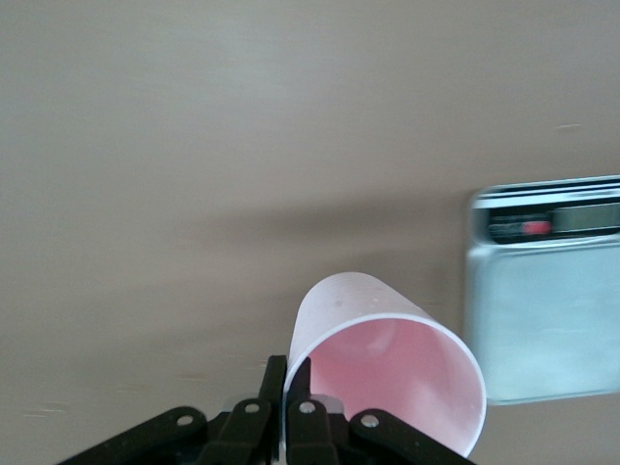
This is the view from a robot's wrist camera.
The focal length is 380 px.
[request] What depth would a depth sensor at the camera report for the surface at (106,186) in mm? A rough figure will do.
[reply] ~308 mm.
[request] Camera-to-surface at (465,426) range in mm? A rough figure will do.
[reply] ~145 mm.
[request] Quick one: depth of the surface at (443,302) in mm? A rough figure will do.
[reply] ~350 mm.
